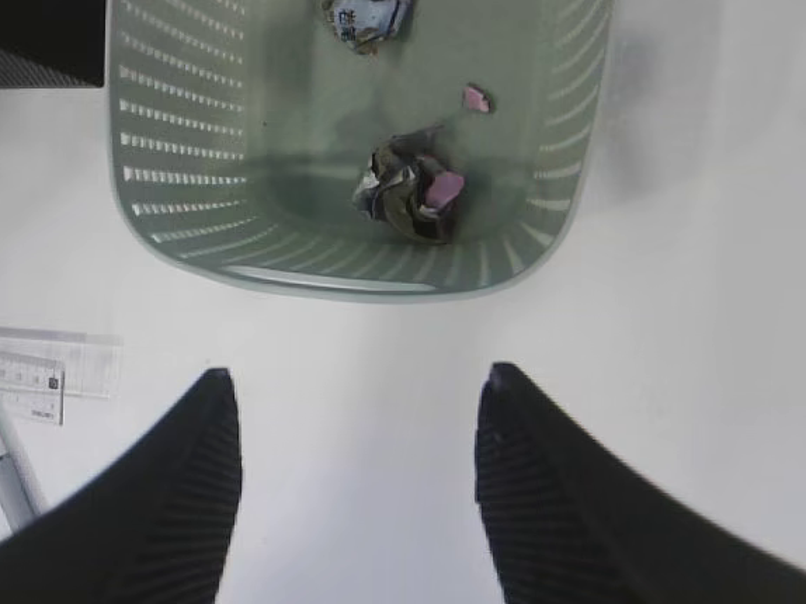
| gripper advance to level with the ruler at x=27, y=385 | 182mm |
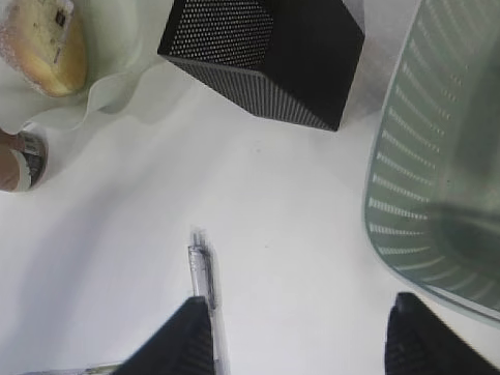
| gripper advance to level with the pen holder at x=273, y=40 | 165mm |
